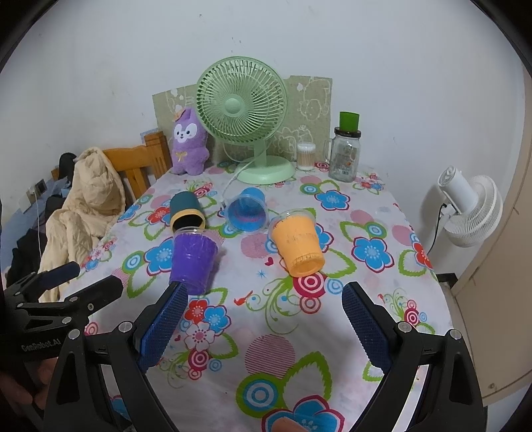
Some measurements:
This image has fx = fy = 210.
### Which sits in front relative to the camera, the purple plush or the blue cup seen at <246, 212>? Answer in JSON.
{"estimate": "blue cup"}

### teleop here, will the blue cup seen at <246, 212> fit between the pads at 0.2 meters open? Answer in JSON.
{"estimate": true}

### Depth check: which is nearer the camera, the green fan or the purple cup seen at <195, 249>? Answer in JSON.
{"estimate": "purple cup"}

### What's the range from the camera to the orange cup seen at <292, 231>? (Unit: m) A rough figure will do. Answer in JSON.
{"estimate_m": 0.28}

